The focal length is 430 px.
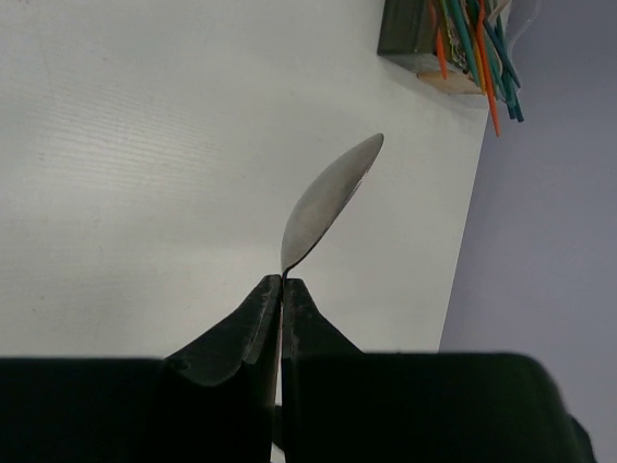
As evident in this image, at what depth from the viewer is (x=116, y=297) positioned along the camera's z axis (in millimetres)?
276

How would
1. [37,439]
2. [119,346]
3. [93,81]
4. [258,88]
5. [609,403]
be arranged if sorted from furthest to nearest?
1. [609,403]
2. [258,88]
3. [119,346]
4. [93,81]
5. [37,439]

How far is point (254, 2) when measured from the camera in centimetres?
30.9

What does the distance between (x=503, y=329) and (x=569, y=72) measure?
1.293ft

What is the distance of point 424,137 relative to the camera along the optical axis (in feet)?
1.726

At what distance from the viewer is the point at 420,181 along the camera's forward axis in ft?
1.778

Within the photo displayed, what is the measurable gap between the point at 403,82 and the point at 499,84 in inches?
4.77

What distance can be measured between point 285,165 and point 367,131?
0.389 ft

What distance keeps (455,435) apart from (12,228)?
25.9 cm

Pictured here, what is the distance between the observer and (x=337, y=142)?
1.339 ft

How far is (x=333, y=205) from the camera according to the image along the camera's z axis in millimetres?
131

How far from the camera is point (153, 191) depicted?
0.280 meters

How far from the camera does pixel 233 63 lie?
306 mm

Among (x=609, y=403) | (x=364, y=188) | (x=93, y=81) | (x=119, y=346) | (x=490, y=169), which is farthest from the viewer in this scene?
(x=490, y=169)

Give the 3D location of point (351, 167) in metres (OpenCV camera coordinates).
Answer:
(0.014, -0.020, 0.138)

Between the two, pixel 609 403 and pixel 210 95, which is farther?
pixel 609 403

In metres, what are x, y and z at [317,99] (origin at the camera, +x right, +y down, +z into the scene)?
(0.008, -0.115, 0.376)

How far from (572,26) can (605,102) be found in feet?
0.408

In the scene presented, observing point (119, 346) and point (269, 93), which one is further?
point (269, 93)

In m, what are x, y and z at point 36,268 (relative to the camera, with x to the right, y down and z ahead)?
(-0.155, 0.021, 0.237)

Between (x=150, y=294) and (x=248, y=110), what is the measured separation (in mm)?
153

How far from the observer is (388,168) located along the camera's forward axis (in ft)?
1.577

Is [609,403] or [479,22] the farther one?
[609,403]
